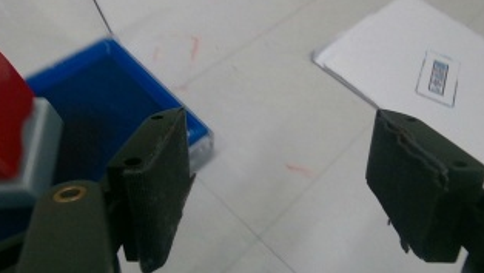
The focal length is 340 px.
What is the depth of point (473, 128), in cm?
19.4
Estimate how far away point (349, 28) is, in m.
0.23
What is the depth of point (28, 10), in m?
0.21
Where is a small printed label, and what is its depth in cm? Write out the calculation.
Position in the image: (440, 68)
Opposite edges: (421, 74), (457, 83)
Span in the image = sqrt((457 - 421)^2 + (83 - 74)^2) = 37 px
Real span: about 2.3 cm
Distance = focal length * real span / span in the image = 340 * 2.3 / 37 = 21.1 cm
